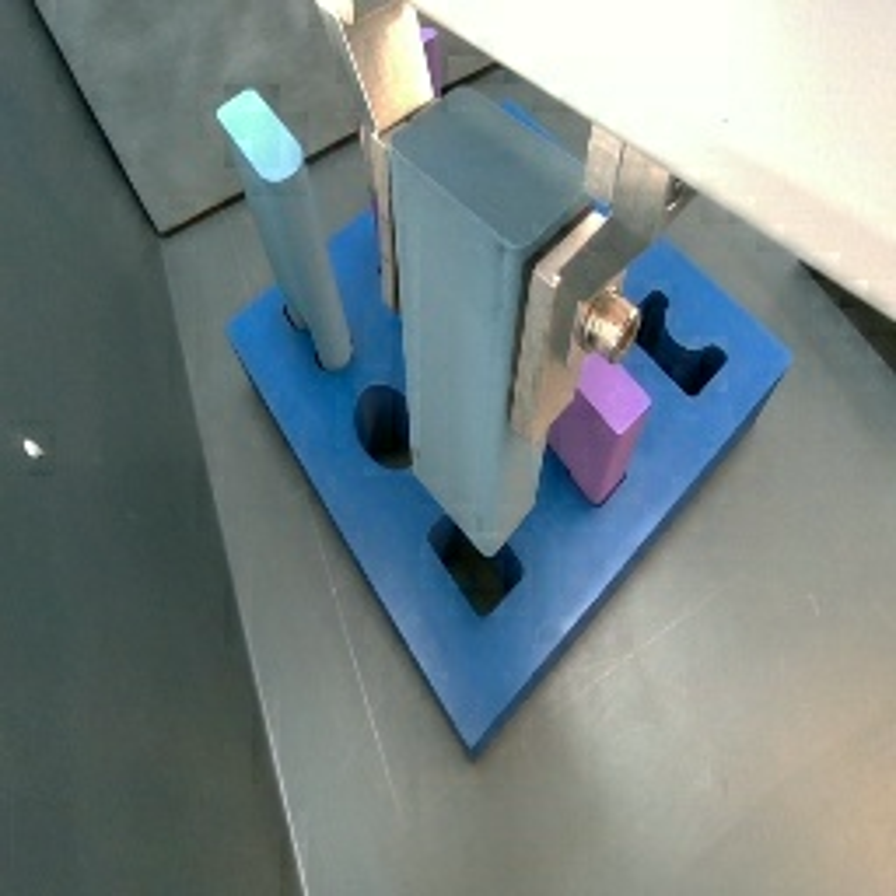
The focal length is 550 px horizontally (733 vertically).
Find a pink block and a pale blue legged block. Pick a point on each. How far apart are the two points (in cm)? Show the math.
Pink block: at (596, 435), depth ~ 24.0 cm
Pale blue legged block: at (267, 159), depth ~ 23.1 cm
Offset in the image plane ~ 16.7 cm
Depth offset = 24.0 - 23.1 = 0.9 cm
Straight-line distance = sqrt(offset in the image plane**2 + depth offset**2) = sqrt(16.7**2 + 0.9**2) = 16.7 cm
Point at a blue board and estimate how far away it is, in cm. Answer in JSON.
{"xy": [481, 670], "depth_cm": 24.6}
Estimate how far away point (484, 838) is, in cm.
26.4
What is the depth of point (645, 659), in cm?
28.9
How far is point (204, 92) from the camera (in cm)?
41.7
